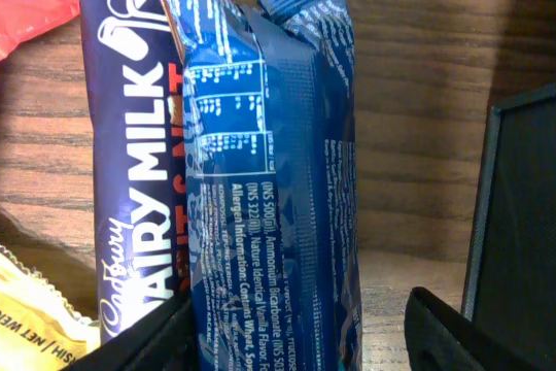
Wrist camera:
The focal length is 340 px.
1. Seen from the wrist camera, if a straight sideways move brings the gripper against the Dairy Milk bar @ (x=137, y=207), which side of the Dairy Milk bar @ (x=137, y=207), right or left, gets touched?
right
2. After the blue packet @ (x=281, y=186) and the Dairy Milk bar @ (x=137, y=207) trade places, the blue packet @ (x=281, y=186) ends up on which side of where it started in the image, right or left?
left
